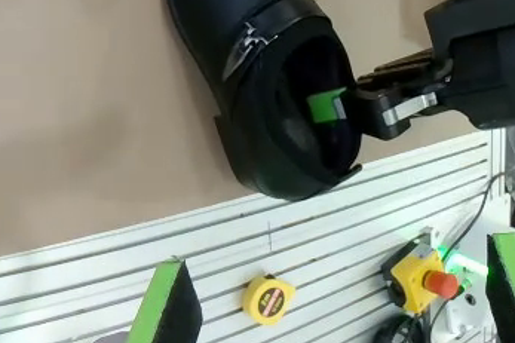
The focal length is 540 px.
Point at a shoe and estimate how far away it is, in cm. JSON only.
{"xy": [263, 43], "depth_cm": 35.7}
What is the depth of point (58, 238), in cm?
35.6
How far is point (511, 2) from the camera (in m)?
0.301
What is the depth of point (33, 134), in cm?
33.9
